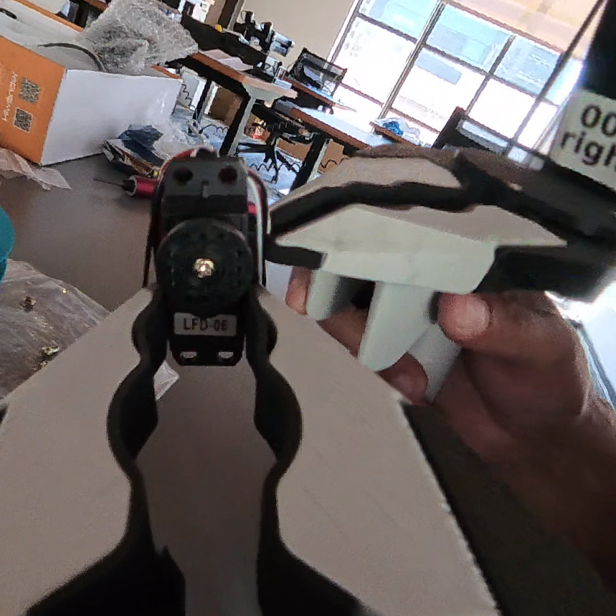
<question>Determine whether point column 409, row 272 or point column 576, row 514 is closer to the camera.</question>
<answer>point column 409, row 272</answer>
<question>What's the range from the camera to point column 509, row 614 in cm? Roughly is fine. Don't use digits.</question>
<answer>seven centimetres</answer>
<question>Is point column 591, row 518 in excess of 70 centimetres from the lens? (yes/no)</question>
<answer>no</answer>
